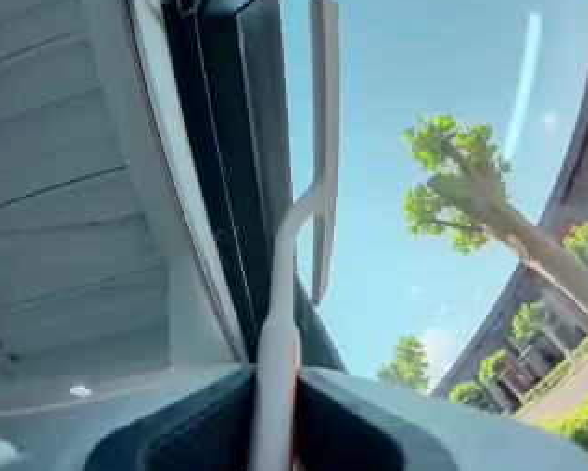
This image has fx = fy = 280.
Input: how far is the squeegee @ <273, 362> from the point at <56, 221> in real life
No need to be exact. Don't use digits.
Output: One hundred seventy-six centimetres
Input: What's the range from the camera to the point at <221, 152>? No need to be exact. Don't use digits.
Output: Forty-two centimetres
Input: From where the camera sits, does the squeegee @ <273, 362> lie nearer than the point at <56, 221>?
Output: Yes
Input: Is the point at <216, 78> farther from the camera than the point at <60, 104>, or is it the other way around?
Output: The point at <60, 104>
Input: Determine whether the point at <128, 345> or the point at <84, 141> is closer to the camera.
Output: The point at <84, 141>
Input: What is the distance between the point at <26, 199> and the point at <128, 345>, measured point to point? No need to be exact. Don't use digits.
Output: One hundred thirty-five centimetres
Input: how far apart the point at <221, 152> and the point at <60, 104>
No need to be exact. Don't use digits.
Output: One hundred twenty-three centimetres
Input: Could you check if the point at <26, 199> is closer to the camera than 260 centimetres?
Output: Yes
